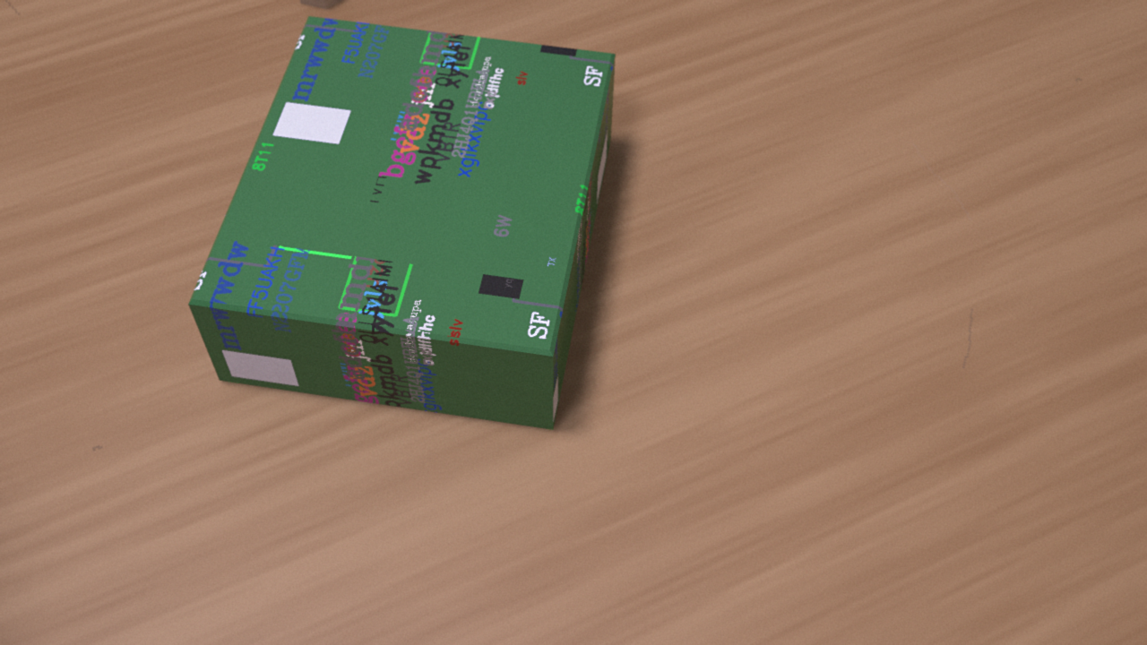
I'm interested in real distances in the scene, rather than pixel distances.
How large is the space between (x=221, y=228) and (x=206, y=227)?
0.040 m

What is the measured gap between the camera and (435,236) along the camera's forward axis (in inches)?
9.92

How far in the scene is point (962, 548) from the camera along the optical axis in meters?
0.246

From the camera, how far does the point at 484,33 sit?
32.8 centimetres

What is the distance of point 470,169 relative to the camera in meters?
0.262

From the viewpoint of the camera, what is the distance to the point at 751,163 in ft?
0.995

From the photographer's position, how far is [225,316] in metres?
0.244

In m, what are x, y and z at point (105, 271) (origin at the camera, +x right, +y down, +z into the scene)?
(-0.105, -0.011, 0.282)

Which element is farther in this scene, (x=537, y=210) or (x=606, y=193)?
(x=606, y=193)

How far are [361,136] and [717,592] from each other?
119mm

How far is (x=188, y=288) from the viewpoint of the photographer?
280mm

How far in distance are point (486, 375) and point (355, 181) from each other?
50mm

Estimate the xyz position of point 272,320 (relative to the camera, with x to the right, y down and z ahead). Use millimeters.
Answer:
(-58, 0, 242)

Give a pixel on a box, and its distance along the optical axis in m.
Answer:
[413, 223], 0.254 m

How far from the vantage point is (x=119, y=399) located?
0.864 ft

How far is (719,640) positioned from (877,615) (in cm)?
3.1

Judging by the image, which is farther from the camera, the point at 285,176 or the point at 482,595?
the point at 285,176

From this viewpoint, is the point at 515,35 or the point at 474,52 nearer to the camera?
the point at 474,52
